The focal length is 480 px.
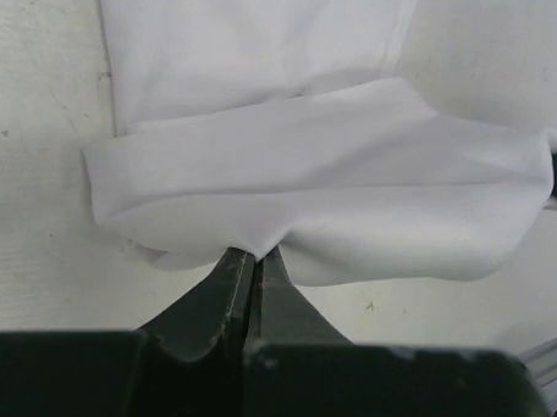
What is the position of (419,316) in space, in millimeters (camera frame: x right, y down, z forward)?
(125, 96, 430)

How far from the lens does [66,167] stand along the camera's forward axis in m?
0.230

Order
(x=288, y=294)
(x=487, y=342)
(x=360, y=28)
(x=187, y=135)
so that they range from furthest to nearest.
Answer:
(x=487, y=342)
(x=360, y=28)
(x=187, y=135)
(x=288, y=294)

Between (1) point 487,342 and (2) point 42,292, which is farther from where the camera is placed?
(1) point 487,342

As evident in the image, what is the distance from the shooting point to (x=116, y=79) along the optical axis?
0.235 m

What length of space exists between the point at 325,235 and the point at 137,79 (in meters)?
0.141

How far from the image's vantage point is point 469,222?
0.181m

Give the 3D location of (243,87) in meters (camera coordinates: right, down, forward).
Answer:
(-0.020, -0.070, 0.276)

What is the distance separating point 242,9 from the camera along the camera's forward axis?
10.49 inches

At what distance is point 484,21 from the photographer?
413mm

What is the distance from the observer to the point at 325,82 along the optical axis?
0.311 metres

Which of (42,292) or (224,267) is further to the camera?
(42,292)

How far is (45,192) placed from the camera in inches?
8.92

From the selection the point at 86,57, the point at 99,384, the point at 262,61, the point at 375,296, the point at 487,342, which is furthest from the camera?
the point at 487,342

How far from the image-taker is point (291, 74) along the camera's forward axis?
11.61 inches

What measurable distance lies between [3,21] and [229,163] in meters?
0.120

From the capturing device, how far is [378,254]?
0.535 ft

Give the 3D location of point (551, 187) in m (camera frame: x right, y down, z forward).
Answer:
(0.124, -0.010, 0.217)

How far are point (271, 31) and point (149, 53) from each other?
0.259 feet

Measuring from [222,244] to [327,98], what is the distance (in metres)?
0.165

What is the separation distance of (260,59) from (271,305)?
216 mm

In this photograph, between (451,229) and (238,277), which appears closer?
(238,277)

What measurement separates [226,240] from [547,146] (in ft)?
0.555
